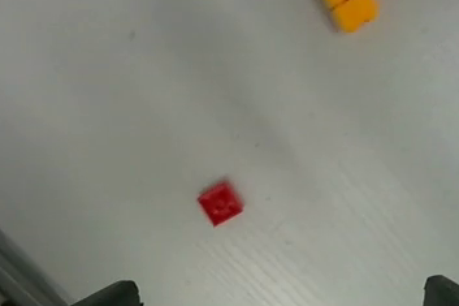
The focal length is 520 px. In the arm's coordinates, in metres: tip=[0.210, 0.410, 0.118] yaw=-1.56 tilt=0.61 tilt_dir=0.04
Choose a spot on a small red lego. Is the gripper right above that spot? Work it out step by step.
Small red lego: at (220, 201)
Spot straight below the gripper: (292, 211)
Offset right in the image ≈ -0.034 m
Offset up in the image ≈ 0.005 m
Image right, in the arm's axes = (cos(yaw), sin(yaw)) = (cos(-1.56), sin(-1.56)) = (0.011, -1.000)
Image up, in the arm's axes = (-sin(yaw), cos(yaw)) = (1.000, 0.011)
Move = offset right * image right + offset up * image up = -0.034 * (0.011, -1.000) + 0.005 * (1.000, 0.011) = (0.005, 0.034) m
Goal = tip + move = (0.210, 0.410) + (0.005, 0.034) = (0.215, 0.444) m
Length of the move = sqrt(0.005^2 + 0.034^2) = 0.034 m
Lined up (within 0.02 m)? 0.034 >= 0.02, so no
